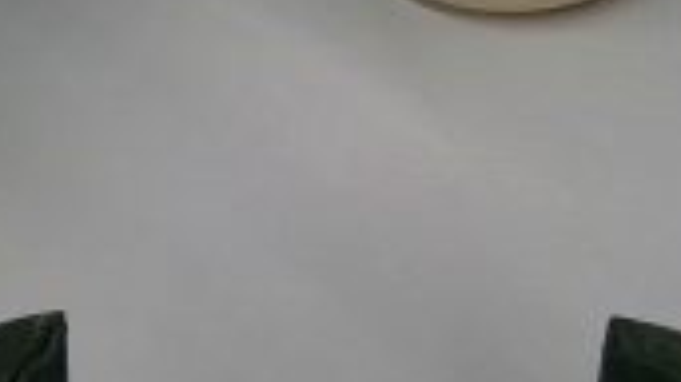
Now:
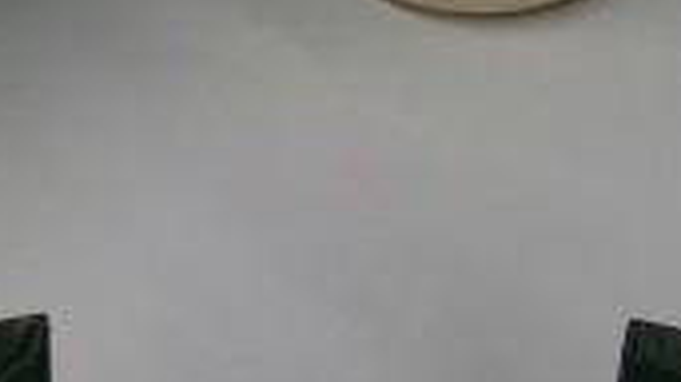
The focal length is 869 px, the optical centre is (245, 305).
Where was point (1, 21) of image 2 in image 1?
[24, 17]
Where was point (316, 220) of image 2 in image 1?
[339, 220]
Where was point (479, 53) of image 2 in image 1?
[504, 53]
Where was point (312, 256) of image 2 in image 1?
[335, 256]
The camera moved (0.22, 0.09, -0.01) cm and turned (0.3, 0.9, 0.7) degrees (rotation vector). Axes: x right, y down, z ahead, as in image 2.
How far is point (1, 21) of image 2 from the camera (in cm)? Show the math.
In image 1: (24, 17)
Lens distortion: small
Without the rotation = (24, 17) rotated by (-0.3, -0.9, -0.7) degrees = (6, 24)
Disparity in x = 6 - 1 = 5 px, too small to triangulate
Depth: about 31.1 cm
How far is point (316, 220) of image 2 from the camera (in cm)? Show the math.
In image 1: (339, 220)
Lens distortion: small
Without the rotation = (339, 220) rotated by (-0.3, -0.9, -0.7) degrees = (324, 224)
Disparity in x = 324 - 316 = 8 px, too small to triangulate
Depth: about 22.9 cm
